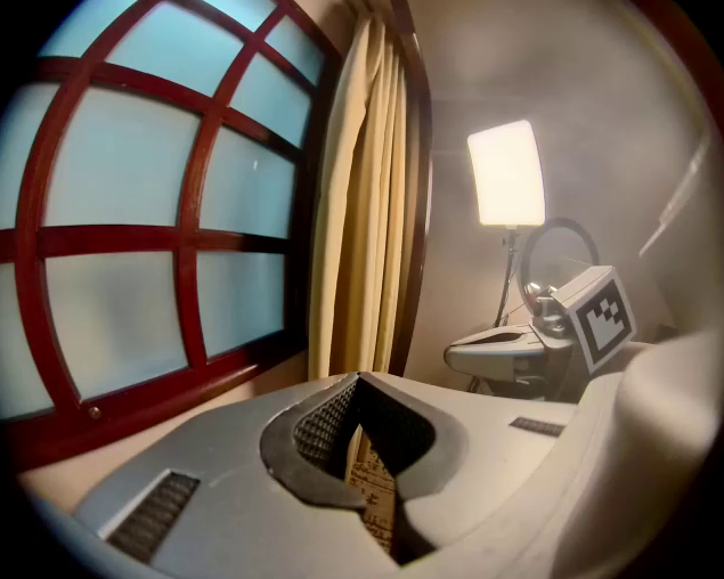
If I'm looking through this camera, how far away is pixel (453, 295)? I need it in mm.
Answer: 1090 mm from the camera.
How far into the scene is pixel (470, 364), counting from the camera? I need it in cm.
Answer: Approximately 14.4 cm.
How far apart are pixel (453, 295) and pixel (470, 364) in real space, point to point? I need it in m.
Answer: It comes to 1.076 m.
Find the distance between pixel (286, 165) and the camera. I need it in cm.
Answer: About 37.0 cm.
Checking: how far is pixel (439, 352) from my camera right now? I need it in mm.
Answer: Roughly 1210 mm.
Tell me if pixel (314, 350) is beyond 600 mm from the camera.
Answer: No
